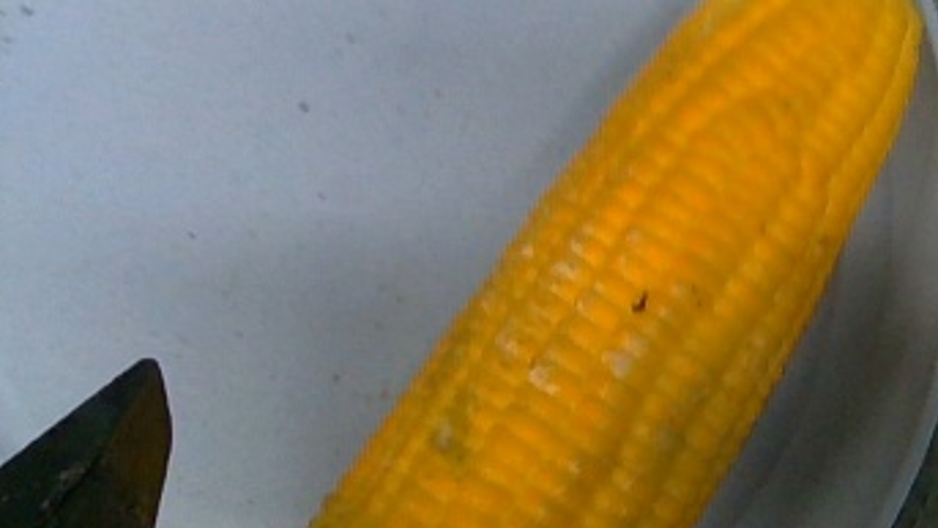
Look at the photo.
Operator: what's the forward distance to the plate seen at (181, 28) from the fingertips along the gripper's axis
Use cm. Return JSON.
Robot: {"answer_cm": 12.6}
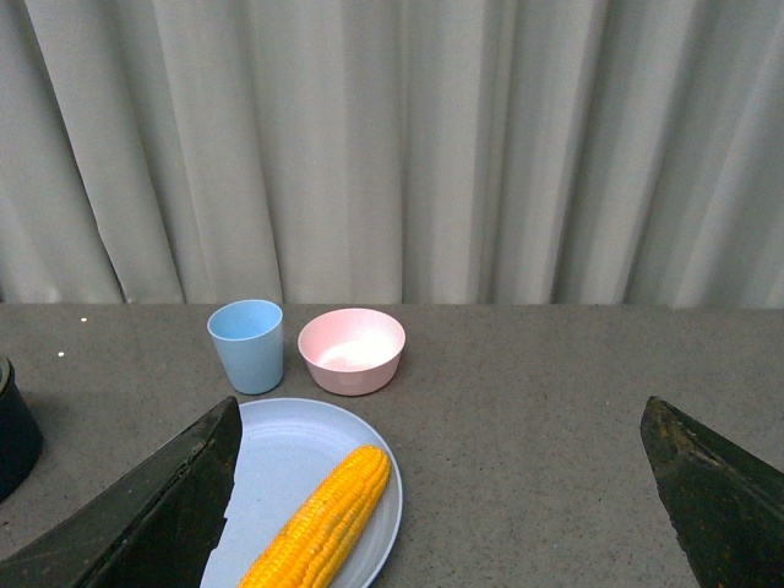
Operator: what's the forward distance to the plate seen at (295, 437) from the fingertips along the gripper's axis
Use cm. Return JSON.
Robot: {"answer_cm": 26.6}
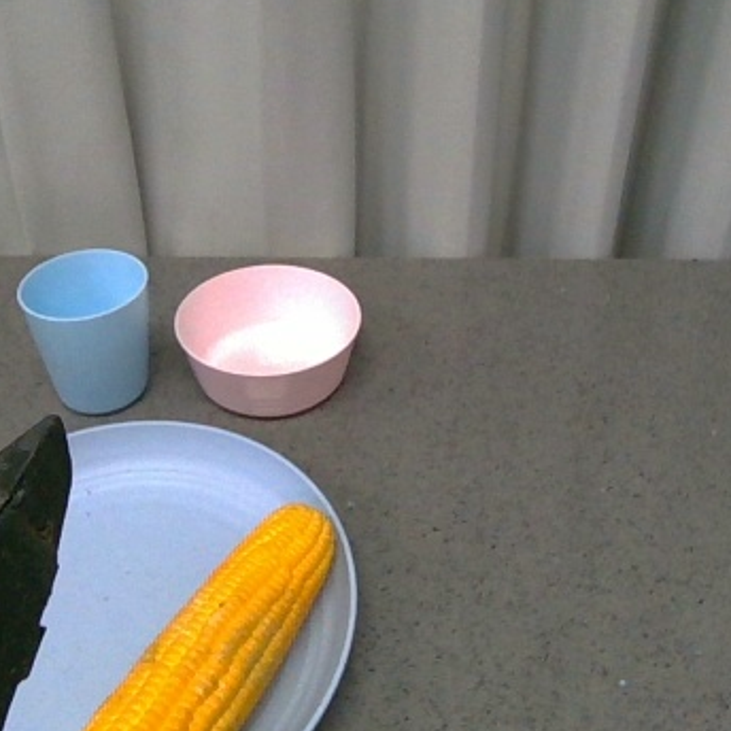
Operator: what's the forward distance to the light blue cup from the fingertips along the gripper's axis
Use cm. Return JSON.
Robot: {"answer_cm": 33.1}
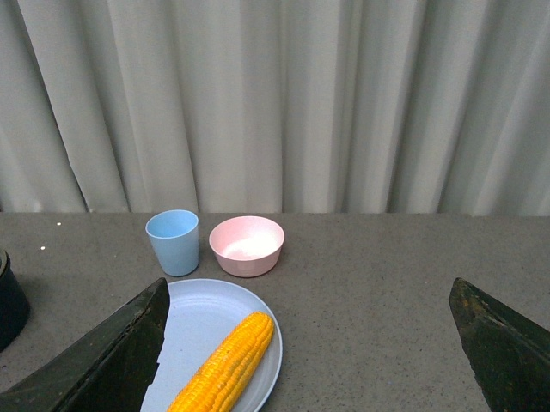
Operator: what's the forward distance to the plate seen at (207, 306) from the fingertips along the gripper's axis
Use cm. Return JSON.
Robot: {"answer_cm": 26.7}
